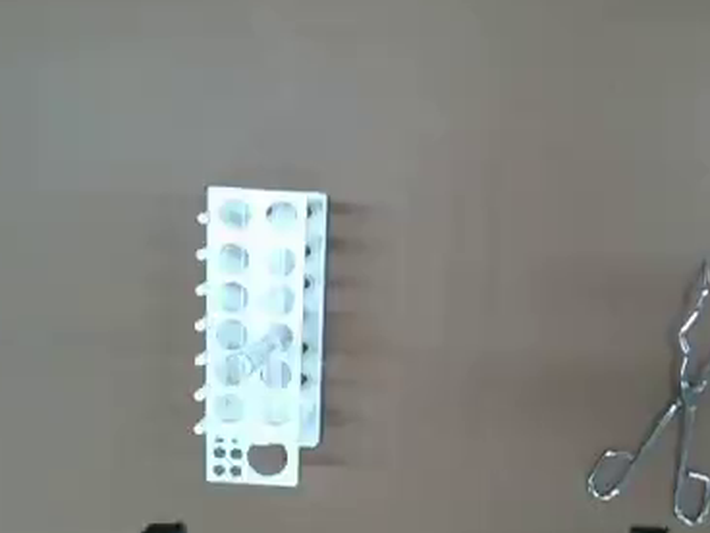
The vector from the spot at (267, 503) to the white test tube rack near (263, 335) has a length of 200 millimetres.
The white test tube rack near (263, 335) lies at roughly 562 millimetres from the camera.
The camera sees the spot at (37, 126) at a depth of 670 millimetres.
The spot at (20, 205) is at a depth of 679 millimetres.
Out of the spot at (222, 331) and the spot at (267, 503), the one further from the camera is the spot at (267, 503).
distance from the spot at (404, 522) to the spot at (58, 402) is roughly 323 millimetres
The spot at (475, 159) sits 624 millimetres from the camera.
